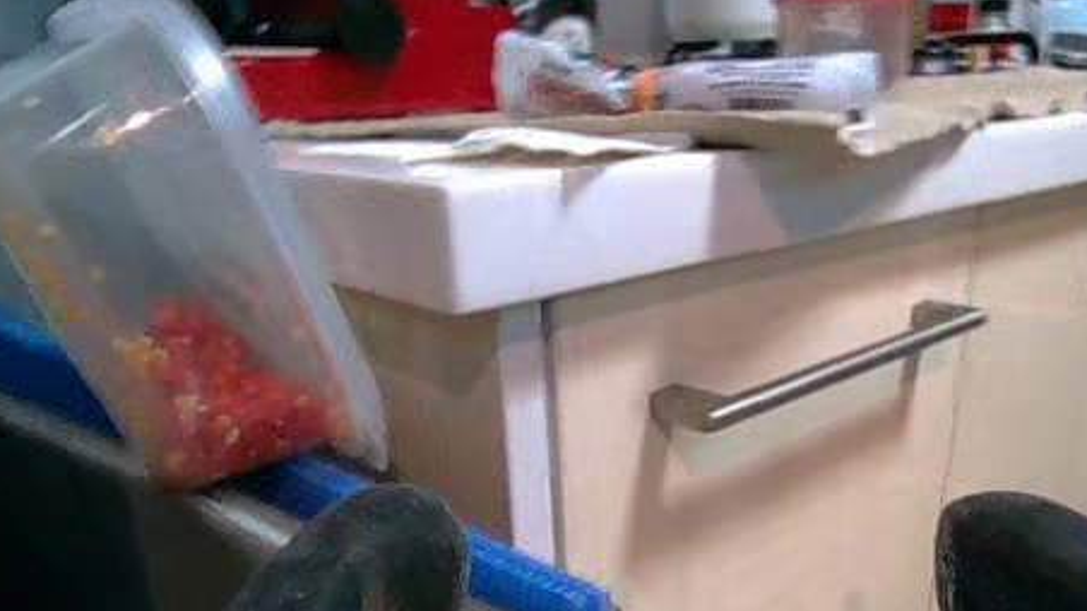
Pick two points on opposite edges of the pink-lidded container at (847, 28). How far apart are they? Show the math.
True size ≈ 6.9 cm
Edges: (780, 28), (912, 28)
Size in pixels = 912 - 780 = 132 px
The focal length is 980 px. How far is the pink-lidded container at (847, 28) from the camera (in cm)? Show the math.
Distance = focal length × true size / size in pixels = 980 × 6.9 / 132 = 51.2 cm
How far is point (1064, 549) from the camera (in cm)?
8.1
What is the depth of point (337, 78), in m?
0.630
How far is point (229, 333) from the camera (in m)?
0.255
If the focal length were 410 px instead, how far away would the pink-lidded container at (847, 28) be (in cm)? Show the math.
Distance = focal length × true size / size in pixels = 410 × 6.9 / 132 = 21.4 cm
